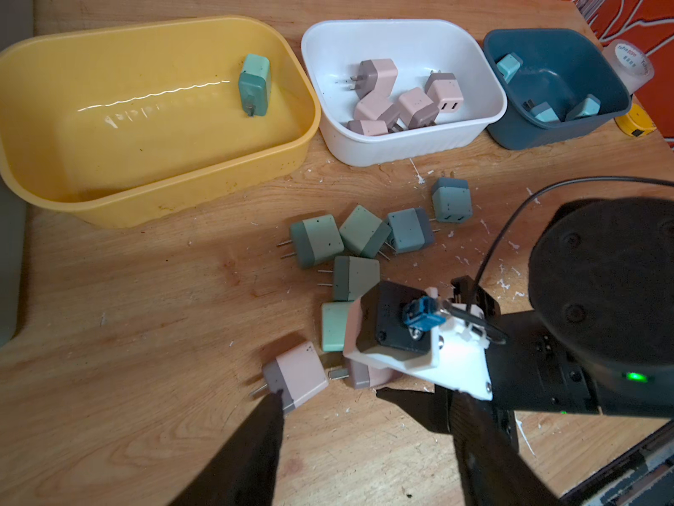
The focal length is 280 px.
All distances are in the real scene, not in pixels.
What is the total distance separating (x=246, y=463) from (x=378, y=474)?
0.231 meters

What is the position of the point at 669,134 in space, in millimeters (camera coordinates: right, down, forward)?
(696, -231, 518)

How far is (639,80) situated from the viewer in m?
0.454

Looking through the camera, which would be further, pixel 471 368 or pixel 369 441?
pixel 369 441

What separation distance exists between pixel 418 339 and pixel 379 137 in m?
0.211

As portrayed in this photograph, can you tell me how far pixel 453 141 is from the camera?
0.345 metres

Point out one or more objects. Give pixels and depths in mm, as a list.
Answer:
- lone green plug (255,84): 309 mm
- yellow tub (152,206): 262 mm
- blue tub (538,136): 351 mm
- white tub (406,149): 328 mm

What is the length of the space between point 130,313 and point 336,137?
24.3cm

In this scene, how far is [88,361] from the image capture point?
0.819 feet

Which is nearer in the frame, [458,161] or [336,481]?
[336,481]

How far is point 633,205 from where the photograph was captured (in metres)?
0.090

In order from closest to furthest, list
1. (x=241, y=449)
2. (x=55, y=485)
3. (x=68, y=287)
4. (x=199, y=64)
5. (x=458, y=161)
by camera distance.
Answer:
(x=241, y=449)
(x=55, y=485)
(x=68, y=287)
(x=199, y=64)
(x=458, y=161)

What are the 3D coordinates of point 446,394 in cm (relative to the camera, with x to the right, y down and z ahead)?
(6.1, 7.2, 15.2)

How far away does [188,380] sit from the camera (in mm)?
254

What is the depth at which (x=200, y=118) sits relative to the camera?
331 mm

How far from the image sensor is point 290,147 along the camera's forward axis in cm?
26.5

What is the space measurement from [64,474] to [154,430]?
56mm

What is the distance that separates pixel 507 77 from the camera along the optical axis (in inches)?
15.81
